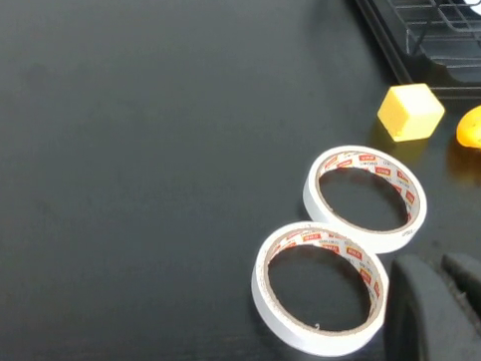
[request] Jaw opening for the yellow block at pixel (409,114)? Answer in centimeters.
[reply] roughly 5.0 centimeters
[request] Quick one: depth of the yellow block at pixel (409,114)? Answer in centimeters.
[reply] roughly 51.8 centimeters
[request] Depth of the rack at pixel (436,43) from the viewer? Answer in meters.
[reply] roughly 0.639 meters
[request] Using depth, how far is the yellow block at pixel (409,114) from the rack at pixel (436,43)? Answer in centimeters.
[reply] roughly 16.2 centimeters
